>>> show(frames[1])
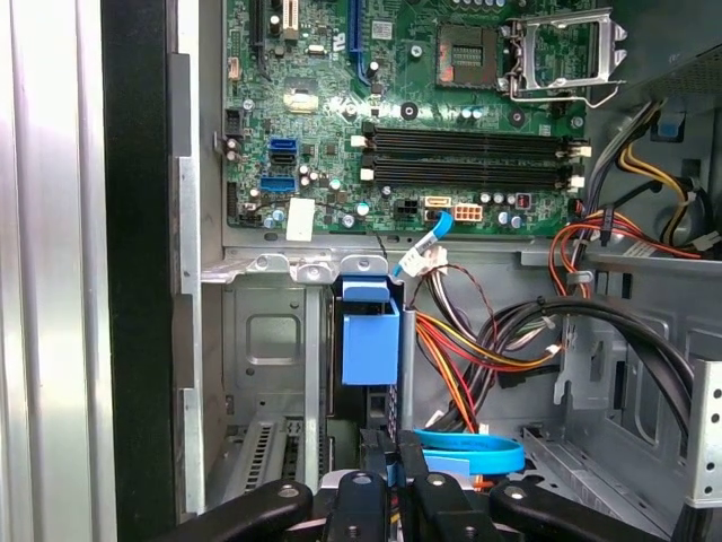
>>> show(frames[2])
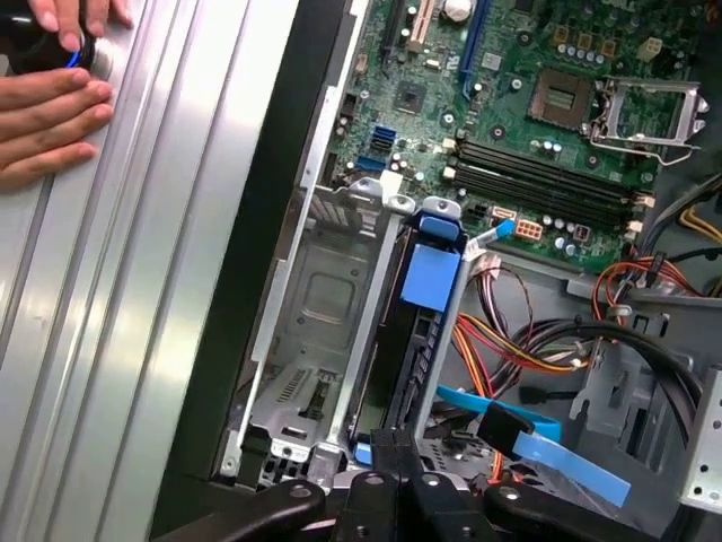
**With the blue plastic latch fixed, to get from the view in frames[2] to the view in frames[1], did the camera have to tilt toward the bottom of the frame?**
No.

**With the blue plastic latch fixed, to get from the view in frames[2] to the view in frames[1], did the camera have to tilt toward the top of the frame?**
Yes.

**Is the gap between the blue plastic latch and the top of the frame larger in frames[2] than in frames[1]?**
No.

